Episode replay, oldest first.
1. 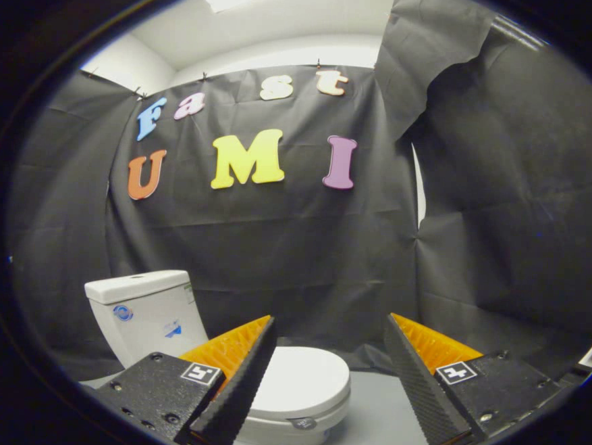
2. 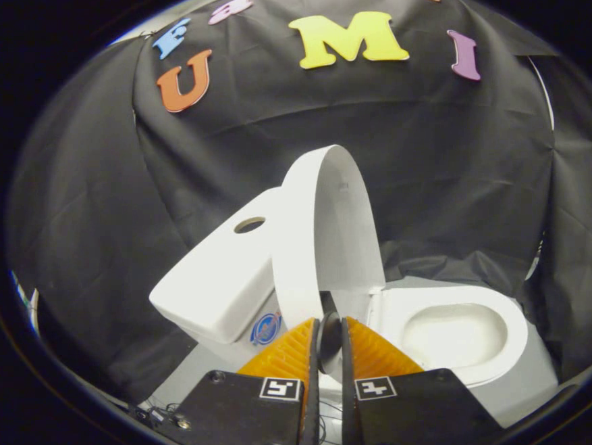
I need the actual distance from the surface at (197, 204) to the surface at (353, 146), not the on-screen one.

About 31.1 inches

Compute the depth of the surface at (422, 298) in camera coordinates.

About 15.6 inches

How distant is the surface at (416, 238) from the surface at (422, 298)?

About 26.0 inches

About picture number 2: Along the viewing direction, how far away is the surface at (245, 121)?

About 30.4 inches

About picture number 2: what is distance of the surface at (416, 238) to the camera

About 38.0 inches

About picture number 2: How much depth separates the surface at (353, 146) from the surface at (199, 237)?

About 12.2 inches

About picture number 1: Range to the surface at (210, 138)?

About 41.7 inches

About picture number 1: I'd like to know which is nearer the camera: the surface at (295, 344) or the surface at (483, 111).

The surface at (483, 111)

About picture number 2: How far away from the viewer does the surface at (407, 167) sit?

About 31.1 inches

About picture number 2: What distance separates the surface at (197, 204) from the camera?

About 40.0 inches

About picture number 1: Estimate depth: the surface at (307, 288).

About 43.2 inches

